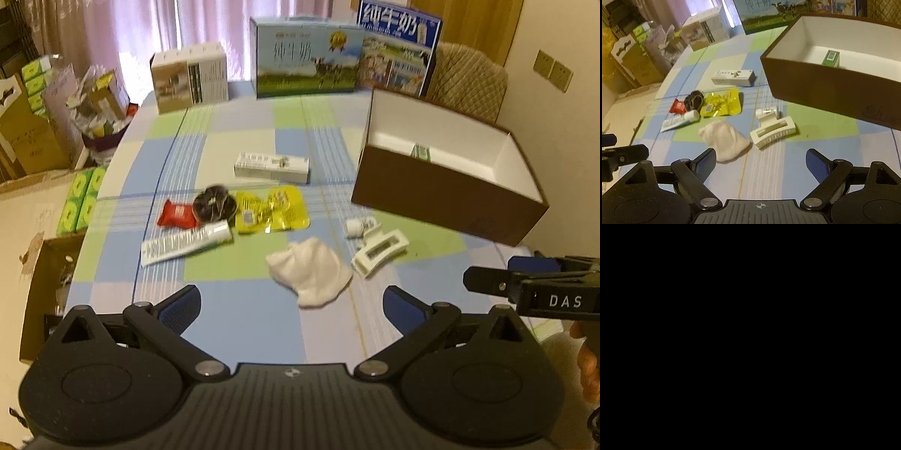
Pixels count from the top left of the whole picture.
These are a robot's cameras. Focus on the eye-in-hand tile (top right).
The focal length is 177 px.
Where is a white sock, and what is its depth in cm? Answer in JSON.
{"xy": [724, 140], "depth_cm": 33.3}
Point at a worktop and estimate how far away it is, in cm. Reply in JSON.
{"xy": [768, 172], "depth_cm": 30.9}
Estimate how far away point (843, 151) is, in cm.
29.3
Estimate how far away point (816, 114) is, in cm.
36.4
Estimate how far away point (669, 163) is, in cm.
37.6
